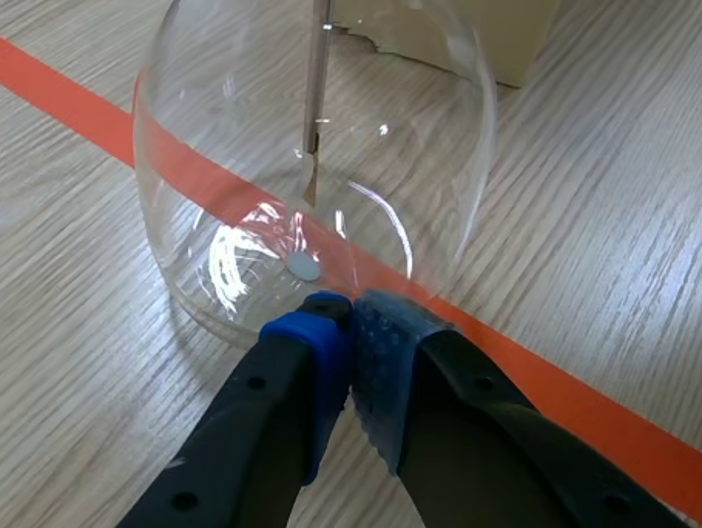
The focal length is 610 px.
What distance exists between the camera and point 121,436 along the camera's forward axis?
0.164 m

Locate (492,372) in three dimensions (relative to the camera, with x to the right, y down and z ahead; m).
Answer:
(0.022, 0.017, 0.095)

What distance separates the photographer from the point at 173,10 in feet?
0.911

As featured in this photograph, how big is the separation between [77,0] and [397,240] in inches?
7.72

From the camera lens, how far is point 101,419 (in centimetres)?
16.7

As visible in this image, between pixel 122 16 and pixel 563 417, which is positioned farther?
pixel 122 16

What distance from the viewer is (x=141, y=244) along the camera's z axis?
202mm

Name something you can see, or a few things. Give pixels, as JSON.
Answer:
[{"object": "rod", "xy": [324, 50]}]

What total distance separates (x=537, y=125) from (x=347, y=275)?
0.113 m

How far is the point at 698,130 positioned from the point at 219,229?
7.80 inches

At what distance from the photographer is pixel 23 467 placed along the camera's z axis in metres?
0.157

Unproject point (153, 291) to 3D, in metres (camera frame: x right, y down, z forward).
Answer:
(-0.064, 0.009, 0.192)

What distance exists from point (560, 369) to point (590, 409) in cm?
1.4

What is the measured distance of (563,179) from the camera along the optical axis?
237 mm

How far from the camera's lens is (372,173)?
0.750 feet

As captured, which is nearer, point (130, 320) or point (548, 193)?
point (130, 320)

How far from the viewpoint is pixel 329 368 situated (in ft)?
0.360

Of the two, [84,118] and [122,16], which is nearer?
[84,118]
